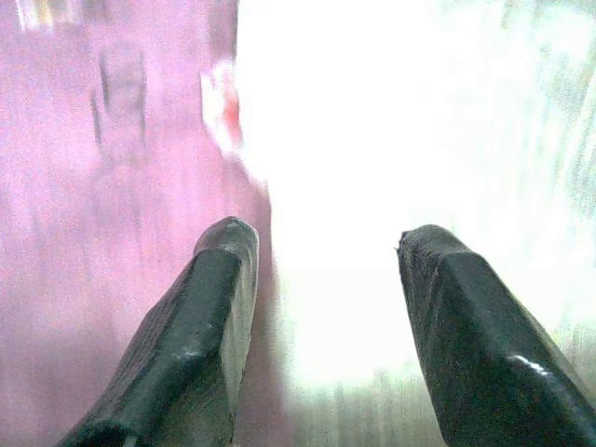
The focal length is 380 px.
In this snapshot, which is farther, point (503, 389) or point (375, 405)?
point (375, 405)

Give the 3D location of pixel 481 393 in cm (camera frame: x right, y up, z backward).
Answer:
(2.9, -2.8, -6.0)

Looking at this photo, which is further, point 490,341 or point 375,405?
point 375,405

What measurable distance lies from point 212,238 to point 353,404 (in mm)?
125

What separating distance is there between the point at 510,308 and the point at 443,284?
1.2 cm

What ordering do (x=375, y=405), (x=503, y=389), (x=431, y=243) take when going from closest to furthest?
(x=503, y=389) < (x=431, y=243) < (x=375, y=405)

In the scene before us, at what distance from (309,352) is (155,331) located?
12.4cm

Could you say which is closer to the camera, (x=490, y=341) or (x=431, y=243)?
(x=490, y=341)

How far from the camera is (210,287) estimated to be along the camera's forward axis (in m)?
0.066

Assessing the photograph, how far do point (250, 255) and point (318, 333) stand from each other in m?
0.105

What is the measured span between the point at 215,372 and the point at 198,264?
2.0cm

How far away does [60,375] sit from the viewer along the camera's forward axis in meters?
0.165

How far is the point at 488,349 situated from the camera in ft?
0.189

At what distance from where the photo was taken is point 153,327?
0.203 feet

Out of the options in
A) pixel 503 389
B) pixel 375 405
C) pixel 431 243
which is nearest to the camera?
pixel 503 389

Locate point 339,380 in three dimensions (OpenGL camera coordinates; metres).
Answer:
(0.019, -0.072, -0.169)

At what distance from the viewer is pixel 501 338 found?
58 mm

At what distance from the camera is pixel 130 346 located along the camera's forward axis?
62 millimetres

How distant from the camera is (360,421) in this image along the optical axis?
17.2 centimetres

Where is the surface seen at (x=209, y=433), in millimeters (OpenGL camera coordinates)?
(-15, -36, -64)

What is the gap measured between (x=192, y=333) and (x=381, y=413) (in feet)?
0.474

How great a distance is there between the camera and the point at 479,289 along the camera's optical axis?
0.215 ft

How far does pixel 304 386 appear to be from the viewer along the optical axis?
0.548 feet
